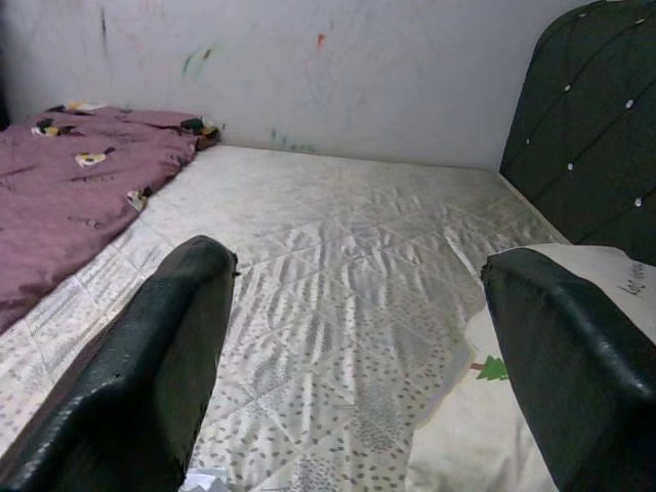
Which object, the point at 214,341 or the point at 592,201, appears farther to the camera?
the point at 592,201

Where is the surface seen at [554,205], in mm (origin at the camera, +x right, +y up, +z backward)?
(606, 102, -1103)

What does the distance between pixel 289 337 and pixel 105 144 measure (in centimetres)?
95.1

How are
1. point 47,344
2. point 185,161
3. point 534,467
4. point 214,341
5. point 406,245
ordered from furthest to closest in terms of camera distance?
point 185,161
point 406,245
point 47,344
point 534,467
point 214,341

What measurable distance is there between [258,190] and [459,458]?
87.2 cm

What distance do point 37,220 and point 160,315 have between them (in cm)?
97.4

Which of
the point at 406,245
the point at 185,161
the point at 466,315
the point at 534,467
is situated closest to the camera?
the point at 534,467

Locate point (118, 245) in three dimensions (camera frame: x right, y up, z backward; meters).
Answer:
(-0.416, -0.003, -0.839)

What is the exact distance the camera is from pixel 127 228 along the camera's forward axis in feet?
2.961

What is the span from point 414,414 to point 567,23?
3.827ft

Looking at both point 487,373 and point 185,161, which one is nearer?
point 487,373

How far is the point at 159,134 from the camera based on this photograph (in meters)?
1.320

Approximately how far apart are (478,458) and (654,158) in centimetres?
73.6

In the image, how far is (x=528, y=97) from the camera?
4.190 ft

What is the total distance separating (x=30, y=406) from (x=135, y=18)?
123.8cm

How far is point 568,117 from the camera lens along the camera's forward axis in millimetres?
1077

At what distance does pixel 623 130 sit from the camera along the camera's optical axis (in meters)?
0.888

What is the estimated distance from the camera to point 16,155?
1.122 meters

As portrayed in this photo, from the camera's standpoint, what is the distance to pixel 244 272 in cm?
79.5

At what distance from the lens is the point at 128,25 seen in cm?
132.5

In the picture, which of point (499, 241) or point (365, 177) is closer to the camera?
point (499, 241)

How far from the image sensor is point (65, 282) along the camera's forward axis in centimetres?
72.4

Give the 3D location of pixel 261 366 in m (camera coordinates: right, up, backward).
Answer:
(-0.091, -0.175, -0.595)
